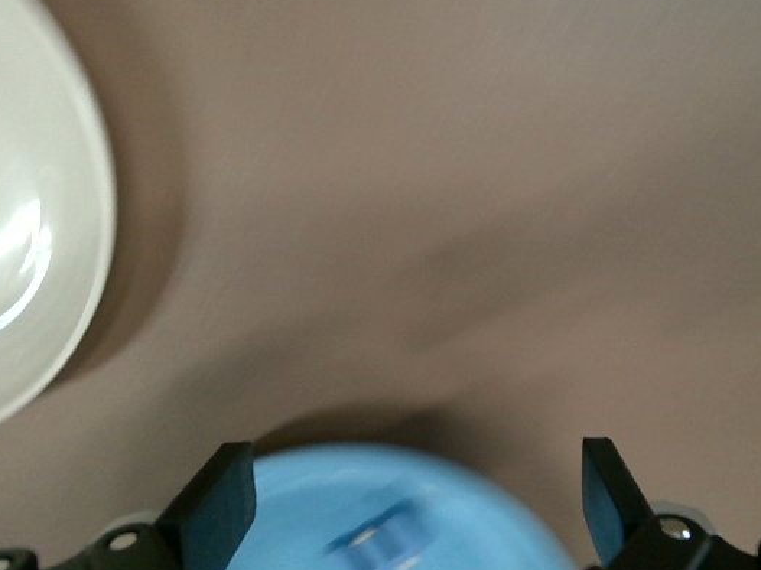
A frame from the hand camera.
- Along the hand's own axes, what displacement gets it to the blue plate at (351, 517)? Reply in plain English.
- Move 1.3 inches to the left, 2.4 inches down and 2.5 inches forward.
